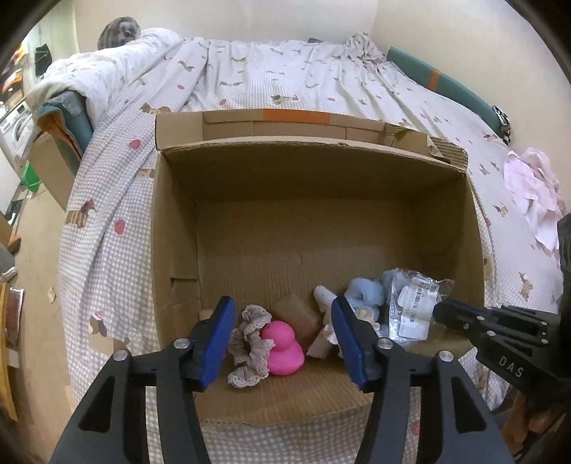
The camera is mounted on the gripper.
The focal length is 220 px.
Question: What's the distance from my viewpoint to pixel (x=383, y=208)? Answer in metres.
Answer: 0.253 m

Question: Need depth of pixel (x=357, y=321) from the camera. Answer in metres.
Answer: 0.094 m

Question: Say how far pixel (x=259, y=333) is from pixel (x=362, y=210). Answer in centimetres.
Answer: 17.8 cm

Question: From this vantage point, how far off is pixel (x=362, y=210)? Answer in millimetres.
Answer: 248 mm

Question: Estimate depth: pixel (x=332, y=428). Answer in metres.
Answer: 0.156 m

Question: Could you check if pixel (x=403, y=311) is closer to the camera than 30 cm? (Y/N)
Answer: Y

